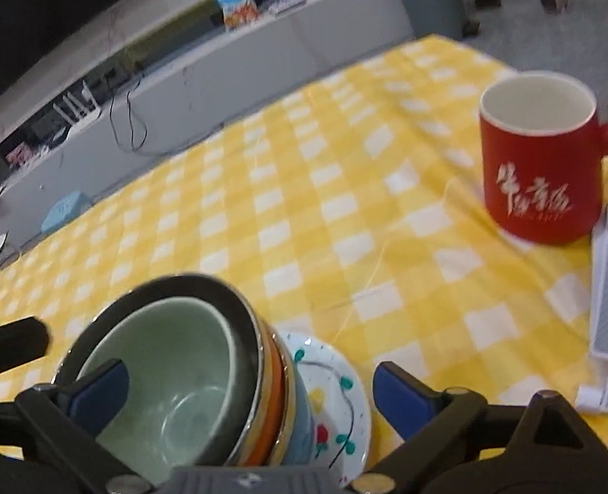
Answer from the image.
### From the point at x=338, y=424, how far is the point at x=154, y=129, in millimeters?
approx. 1684 millimeters

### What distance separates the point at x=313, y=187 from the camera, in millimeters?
approx. 419 millimeters

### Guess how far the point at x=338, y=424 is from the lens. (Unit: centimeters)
approx. 21.9 centimeters

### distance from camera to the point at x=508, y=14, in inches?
approx. 56.1 inches

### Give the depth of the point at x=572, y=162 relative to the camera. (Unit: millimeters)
approx. 207 millimeters

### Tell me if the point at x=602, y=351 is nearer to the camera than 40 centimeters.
yes

